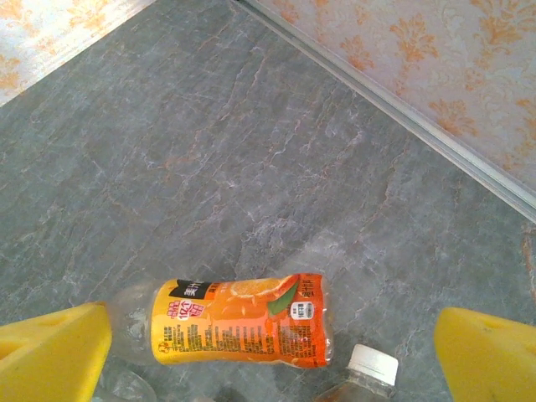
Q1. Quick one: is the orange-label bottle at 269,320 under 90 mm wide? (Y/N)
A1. Y.

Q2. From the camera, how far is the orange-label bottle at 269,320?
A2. Approximately 216 mm.

